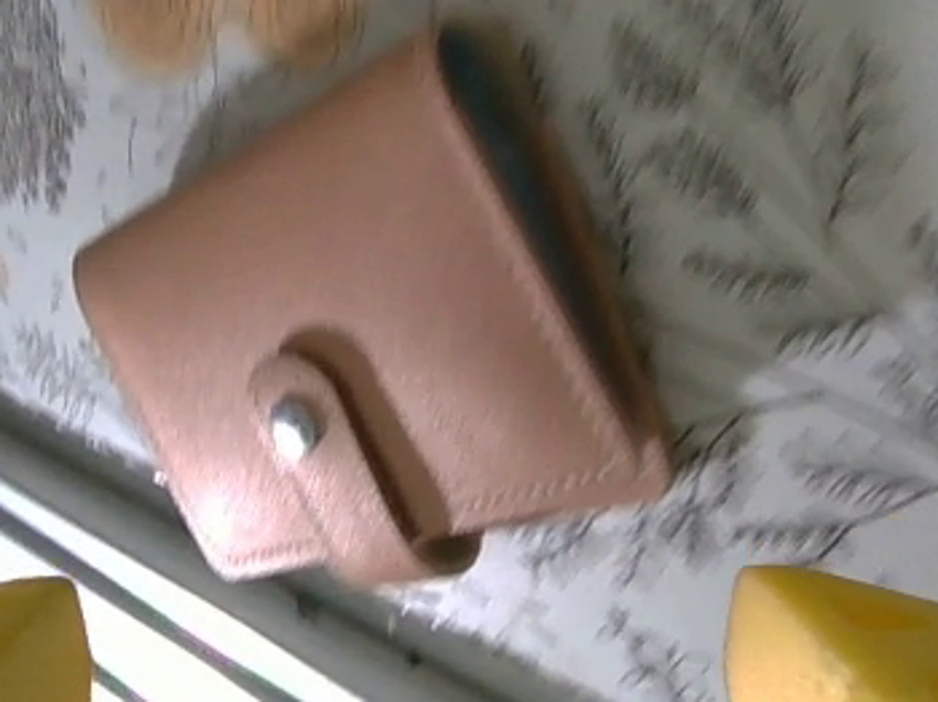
Is the perpendicular distance from the small metal stud to the gripper's pointing axis at most 0.94 in? True or false? False.
Would a 1 in advance of the gripper leave its fingertips short of the spot where they're even with the tan-brown leather card holder at (x=363, y=330)? True or false? True.
